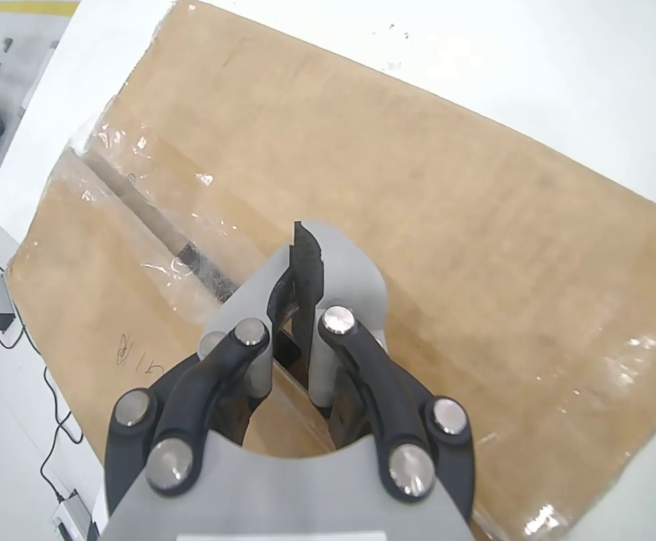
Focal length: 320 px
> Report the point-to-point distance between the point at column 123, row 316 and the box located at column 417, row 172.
Around 6.4 inches.
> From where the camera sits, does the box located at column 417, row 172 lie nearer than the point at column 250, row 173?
yes
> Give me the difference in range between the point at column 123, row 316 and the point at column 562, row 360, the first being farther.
Estimated 2.0 inches.
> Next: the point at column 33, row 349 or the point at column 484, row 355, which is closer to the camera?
Should be the point at column 484, row 355.
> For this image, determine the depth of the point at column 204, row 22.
It's roughly 7.0 inches from the lens.
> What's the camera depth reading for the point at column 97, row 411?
About 6.4 inches.
